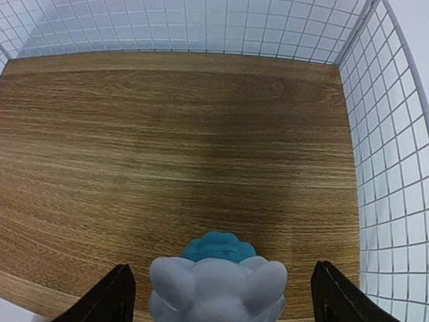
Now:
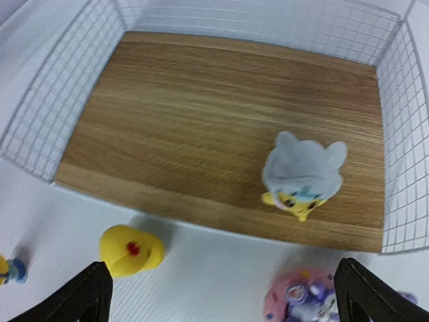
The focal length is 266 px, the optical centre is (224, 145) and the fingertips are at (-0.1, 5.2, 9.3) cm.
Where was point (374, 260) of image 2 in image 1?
out of view
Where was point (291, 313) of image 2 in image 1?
out of view
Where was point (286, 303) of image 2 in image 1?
out of view
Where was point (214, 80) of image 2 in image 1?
[100, 121]
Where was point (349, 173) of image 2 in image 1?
[305, 245]
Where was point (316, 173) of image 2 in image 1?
out of view
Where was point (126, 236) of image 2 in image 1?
out of view
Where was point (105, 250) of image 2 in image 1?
out of view
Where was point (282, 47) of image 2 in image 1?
[200, 53]
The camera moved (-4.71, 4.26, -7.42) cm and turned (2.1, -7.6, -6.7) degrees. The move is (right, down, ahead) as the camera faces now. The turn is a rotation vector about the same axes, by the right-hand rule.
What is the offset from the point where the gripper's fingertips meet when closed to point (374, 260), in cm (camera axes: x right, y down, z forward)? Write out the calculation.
In image 1: out of view, so can't triangulate
Depth ≈ 18.1 cm
Right of the camera ≈ 12.4 cm
Down from the camera ≈ 9.5 cm
From the fingertips = (right, down, depth) - fingertips = (12.4, 9.5, 18.1) - (-0.1, 5.2, 9.3) = (12.5, 4.3, 8.8) cm
Between the fingers? no
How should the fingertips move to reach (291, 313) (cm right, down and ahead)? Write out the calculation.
In image 1: out of view, so can't triangulate
Depth ≈ 15.1 cm
Right of the camera ≈ 4.5 cm
Down from the camera ≈ 11.3 cm
From the fingertips = (right, down, depth) - fingertips = (4.5, 11.3, 15.1) - (-0.1, 5.2, 9.3) = (4.6, 6.1, 5.8) cm
Between the fingers? no
